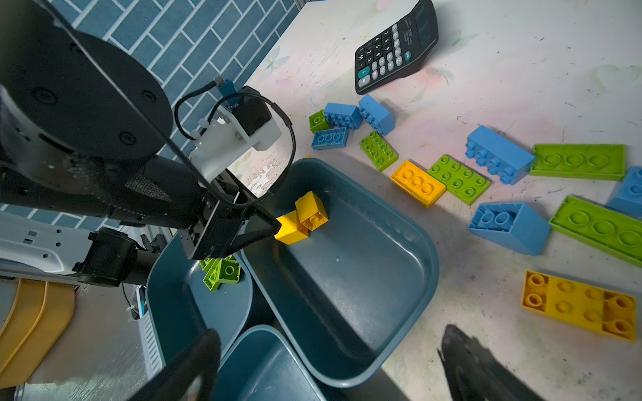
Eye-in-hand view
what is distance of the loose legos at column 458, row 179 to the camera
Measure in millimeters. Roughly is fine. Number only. 267
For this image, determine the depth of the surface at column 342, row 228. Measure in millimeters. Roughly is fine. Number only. 325
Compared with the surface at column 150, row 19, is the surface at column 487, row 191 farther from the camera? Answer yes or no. No.
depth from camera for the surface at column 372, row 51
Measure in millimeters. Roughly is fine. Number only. 421
